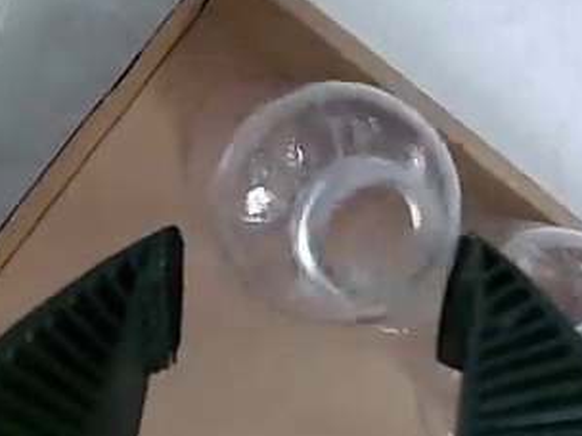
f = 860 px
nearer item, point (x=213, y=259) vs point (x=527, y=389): point (x=527, y=389)
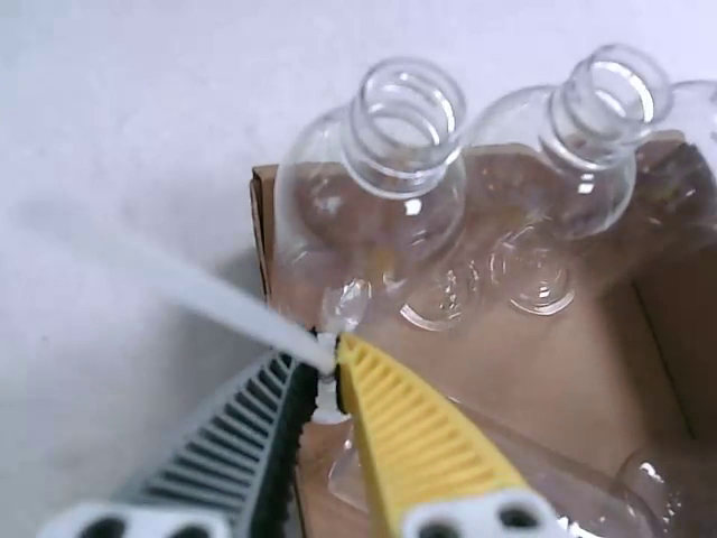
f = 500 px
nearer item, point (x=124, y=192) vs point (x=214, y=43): point (x=124, y=192)
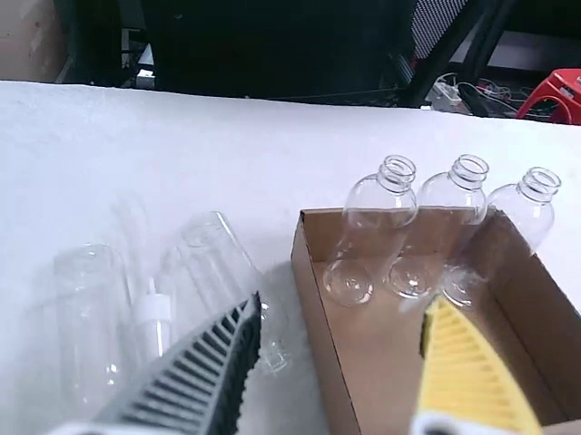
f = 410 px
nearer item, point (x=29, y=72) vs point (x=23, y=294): point (x=23, y=294)
